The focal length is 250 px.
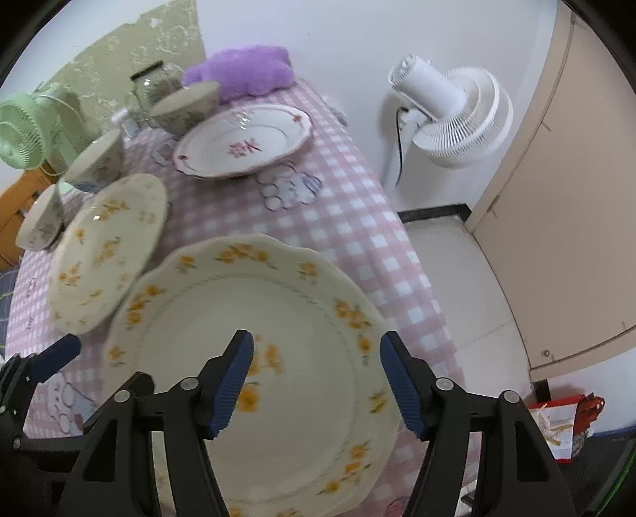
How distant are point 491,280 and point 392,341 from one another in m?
1.188

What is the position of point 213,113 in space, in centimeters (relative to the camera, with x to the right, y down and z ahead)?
(-15.9, -24.8, 29.7)

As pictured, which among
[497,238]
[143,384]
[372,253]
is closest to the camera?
[143,384]

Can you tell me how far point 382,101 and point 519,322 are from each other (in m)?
1.085

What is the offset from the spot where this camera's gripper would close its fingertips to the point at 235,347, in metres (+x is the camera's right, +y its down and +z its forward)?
(-0.036, -0.004, -0.030)

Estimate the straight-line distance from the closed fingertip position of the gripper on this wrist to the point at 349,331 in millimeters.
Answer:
30

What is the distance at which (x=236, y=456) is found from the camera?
12.8 cm

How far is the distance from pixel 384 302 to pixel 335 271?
0.054 meters

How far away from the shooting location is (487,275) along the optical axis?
97.9cm

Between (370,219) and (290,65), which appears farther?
(290,65)

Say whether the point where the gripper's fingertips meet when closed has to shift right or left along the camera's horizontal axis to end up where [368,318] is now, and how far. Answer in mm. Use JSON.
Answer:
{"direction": "right", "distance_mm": 31}

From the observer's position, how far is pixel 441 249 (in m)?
1.051

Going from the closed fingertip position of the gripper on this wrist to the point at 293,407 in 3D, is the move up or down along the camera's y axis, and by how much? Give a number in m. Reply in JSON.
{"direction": "down", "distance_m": 0.052}

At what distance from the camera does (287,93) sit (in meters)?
0.375

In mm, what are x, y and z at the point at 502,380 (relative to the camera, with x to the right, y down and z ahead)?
(809, 468, 754)

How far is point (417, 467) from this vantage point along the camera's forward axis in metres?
0.124

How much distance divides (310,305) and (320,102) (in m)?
0.363

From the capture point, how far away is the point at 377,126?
1.997 ft

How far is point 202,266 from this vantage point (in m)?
0.173

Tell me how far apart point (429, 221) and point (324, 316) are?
1155 millimetres

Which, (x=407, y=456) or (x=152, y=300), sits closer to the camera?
(x=407, y=456)

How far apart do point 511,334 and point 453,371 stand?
3.527 feet

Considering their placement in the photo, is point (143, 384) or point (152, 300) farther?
point (152, 300)

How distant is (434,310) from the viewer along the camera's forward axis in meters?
0.179

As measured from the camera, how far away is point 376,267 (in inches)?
7.81

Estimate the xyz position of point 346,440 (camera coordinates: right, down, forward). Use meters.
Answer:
(0.019, 0.104, 0.126)

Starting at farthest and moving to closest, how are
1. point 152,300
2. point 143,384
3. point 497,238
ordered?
1. point 497,238
2. point 152,300
3. point 143,384
